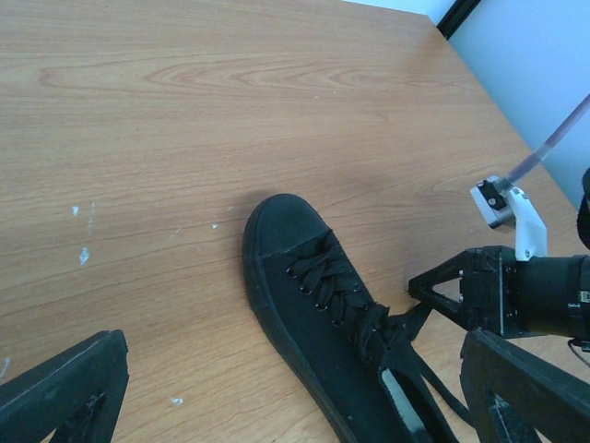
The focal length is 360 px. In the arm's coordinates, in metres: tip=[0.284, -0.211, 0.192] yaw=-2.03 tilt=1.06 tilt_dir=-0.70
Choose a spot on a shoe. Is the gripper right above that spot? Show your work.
Shoe: at (351, 353)
Spot straight below the gripper: (185, 414)
Offset right in the image ≈ 0.100 m
Offset up in the image ≈ 0.038 m
Image right, in the arm's axes = (cos(yaw), sin(yaw)) = (cos(-2.03), sin(-2.03)) = (-0.443, -0.896)
Image up, in the arm's axes = (-sin(yaw), cos(yaw)) = (0.896, -0.443)
Move = offset right × image right + offset up × image up = 0.100 × (-0.443, -0.896) + 0.038 × (0.896, -0.443) = (-0.010, -0.106) m
Goal = tip + move = (0.284, -0.211) + (-0.010, -0.106) = (0.274, -0.317) m
Distance to move = √((-0.010)² + (-0.106)²) = 0.106 m
Lined up (within 0.02 m)? 0.106 ≥ 0.02, so no
